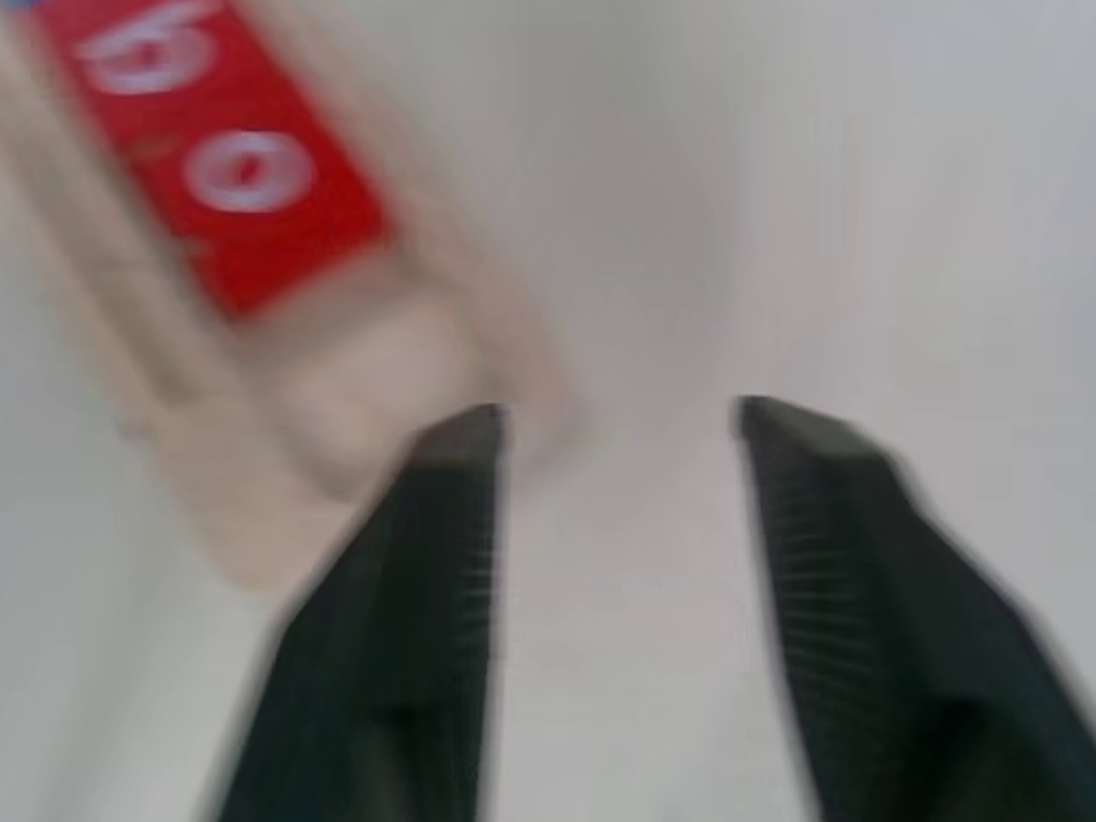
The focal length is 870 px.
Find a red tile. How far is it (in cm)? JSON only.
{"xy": [150, 40], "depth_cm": 13.5}
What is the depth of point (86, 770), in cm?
12.9
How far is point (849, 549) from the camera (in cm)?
7.0
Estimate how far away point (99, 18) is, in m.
0.135
